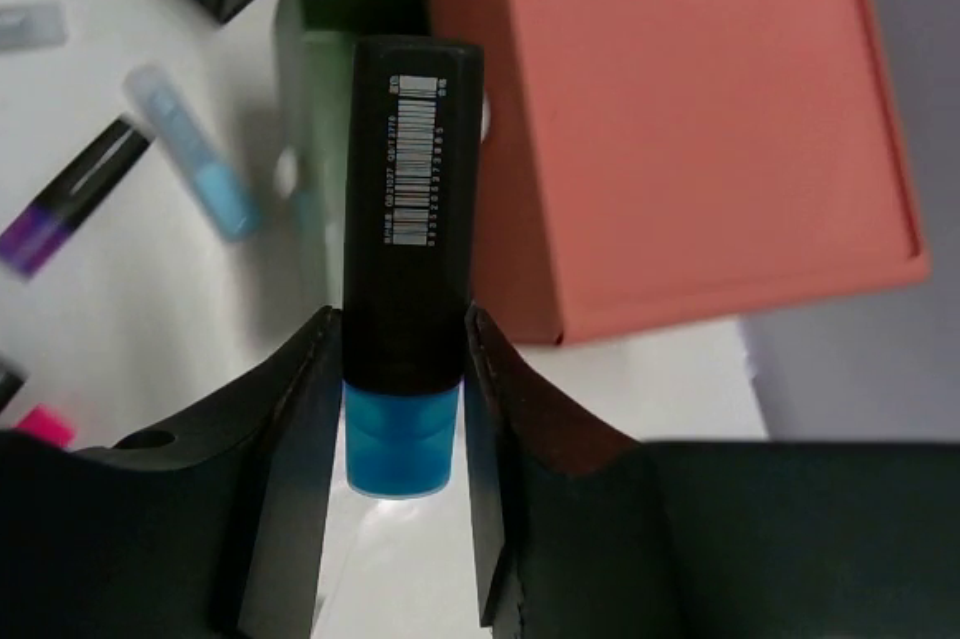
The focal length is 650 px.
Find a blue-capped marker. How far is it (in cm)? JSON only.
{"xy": [418, 86], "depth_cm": 11.7}
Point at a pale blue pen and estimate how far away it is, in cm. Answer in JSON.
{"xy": [227, 202], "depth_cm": 38.9}
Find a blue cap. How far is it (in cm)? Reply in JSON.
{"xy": [400, 436], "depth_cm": 13.6}
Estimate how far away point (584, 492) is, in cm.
4.4
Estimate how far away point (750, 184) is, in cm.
26.7
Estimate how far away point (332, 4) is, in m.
0.332
